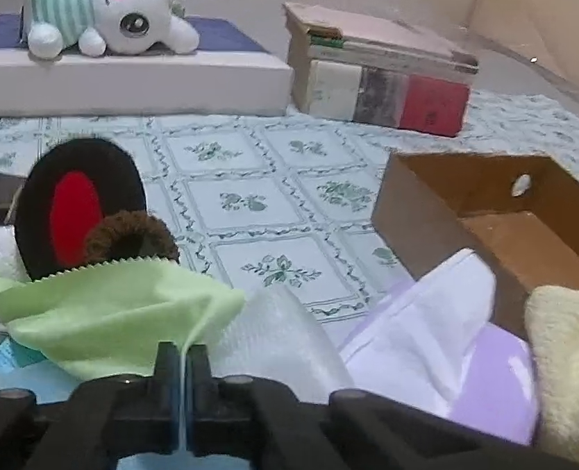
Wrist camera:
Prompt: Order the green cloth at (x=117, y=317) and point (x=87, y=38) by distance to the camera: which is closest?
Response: the green cloth at (x=117, y=317)

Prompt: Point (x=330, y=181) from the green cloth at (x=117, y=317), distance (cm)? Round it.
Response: 30 cm

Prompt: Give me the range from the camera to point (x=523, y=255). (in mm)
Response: 429 mm

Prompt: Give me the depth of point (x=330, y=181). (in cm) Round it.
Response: 47 cm

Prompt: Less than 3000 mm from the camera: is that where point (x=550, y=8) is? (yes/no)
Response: yes

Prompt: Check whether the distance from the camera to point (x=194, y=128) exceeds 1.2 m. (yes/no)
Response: no

